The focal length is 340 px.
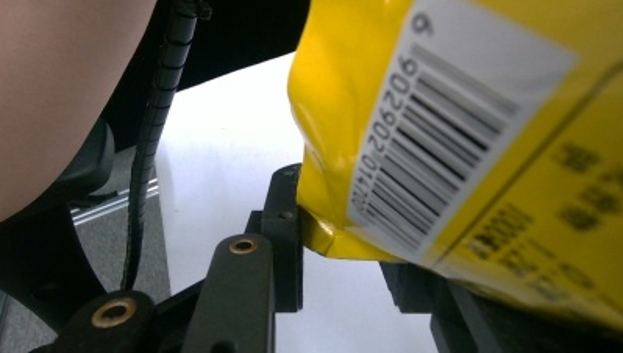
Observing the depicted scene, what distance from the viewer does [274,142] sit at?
305 mm

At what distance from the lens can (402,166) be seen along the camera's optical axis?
55 millimetres

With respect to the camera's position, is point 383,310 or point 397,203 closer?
point 397,203

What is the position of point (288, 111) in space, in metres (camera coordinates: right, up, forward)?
(-0.023, 0.063, 0.329)

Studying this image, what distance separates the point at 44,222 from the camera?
0.863 feet

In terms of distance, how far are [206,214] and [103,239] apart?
1042 mm

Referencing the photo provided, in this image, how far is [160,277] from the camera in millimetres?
1013

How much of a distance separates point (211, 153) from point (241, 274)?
260 mm

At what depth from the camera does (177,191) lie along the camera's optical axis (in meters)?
0.288

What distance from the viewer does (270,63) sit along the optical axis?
388mm

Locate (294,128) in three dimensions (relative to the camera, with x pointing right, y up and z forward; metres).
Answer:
(-0.016, 0.044, 0.312)

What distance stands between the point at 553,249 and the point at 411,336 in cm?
16.1

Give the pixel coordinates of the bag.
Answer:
(448, 122)

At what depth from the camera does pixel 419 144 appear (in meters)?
0.051

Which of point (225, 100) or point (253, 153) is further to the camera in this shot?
point (225, 100)

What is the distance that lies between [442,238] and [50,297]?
1.255ft

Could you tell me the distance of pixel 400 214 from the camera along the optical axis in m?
0.061

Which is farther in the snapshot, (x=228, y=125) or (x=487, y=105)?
(x=228, y=125)
